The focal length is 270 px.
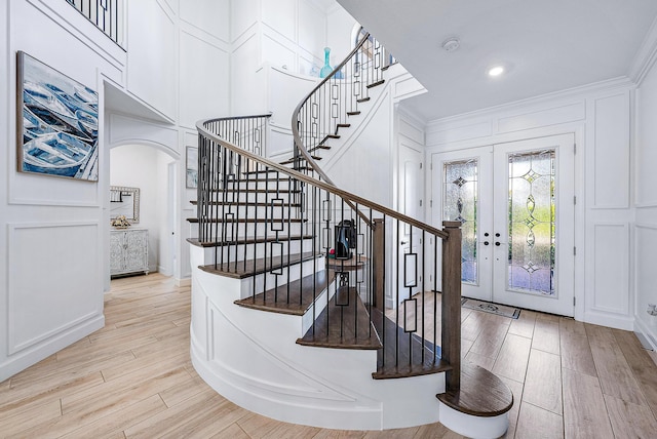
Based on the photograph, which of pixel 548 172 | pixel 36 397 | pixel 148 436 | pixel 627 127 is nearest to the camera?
pixel 148 436

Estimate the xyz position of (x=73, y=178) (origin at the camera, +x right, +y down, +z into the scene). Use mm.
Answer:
(-2438, -388, 2609)

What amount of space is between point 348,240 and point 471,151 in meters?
2.62

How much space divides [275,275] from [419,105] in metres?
3.05

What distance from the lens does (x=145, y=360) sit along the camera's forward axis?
230 cm

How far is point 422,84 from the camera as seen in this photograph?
123 inches

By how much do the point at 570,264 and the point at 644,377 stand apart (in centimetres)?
147

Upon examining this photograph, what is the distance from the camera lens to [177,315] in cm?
330

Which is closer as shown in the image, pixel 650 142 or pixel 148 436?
pixel 148 436

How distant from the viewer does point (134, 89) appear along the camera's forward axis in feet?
11.5

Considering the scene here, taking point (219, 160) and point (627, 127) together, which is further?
point (627, 127)

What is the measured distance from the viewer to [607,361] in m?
2.28

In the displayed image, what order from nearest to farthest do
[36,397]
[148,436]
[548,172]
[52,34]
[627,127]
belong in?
[148,436] → [36,397] → [52,34] → [627,127] → [548,172]

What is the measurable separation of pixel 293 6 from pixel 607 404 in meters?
6.86

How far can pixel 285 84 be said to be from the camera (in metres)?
4.85

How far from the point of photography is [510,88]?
321 cm

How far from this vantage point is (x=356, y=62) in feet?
13.9

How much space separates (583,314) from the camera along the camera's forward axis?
3.12 meters

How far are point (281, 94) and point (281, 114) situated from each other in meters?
0.33

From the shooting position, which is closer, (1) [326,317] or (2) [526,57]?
(1) [326,317]

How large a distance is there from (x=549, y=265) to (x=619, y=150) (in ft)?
4.73

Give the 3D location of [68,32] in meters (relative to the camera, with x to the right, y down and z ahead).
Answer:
(-2.38, -1.72, 2.50)

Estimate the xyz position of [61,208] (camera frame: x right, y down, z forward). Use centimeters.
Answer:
(-246, -10, 251)
